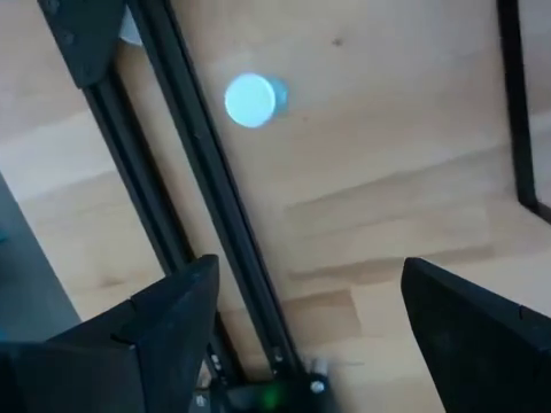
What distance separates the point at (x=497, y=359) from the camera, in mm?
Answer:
approx. 66 millimeters
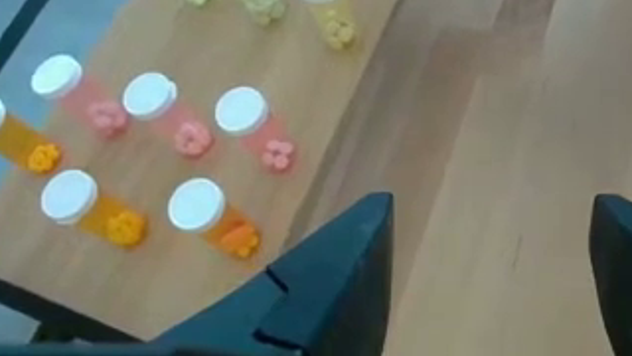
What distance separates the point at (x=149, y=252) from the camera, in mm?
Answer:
approx. 399 millimeters
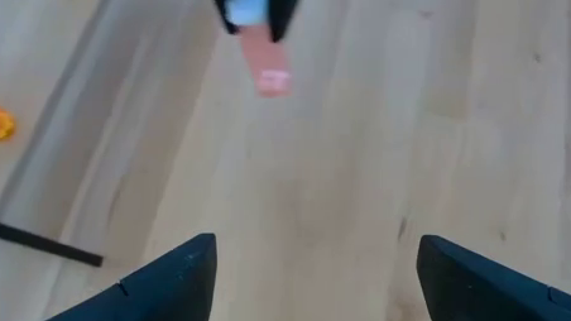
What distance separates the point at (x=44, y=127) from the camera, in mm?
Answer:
approx. 299 millimeters
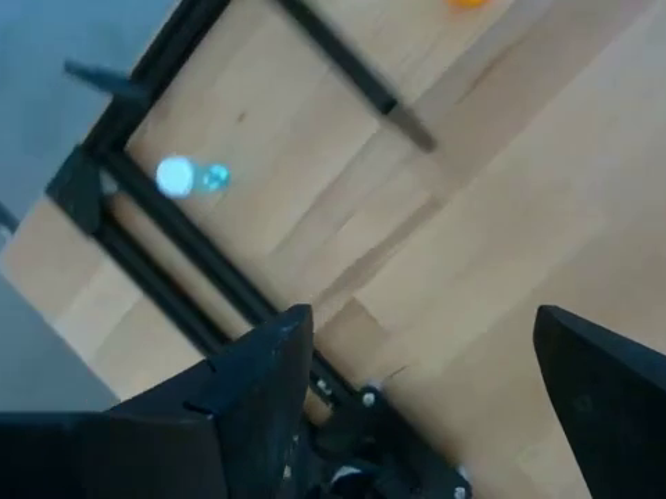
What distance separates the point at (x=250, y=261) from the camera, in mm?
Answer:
approx. 405 millimeters
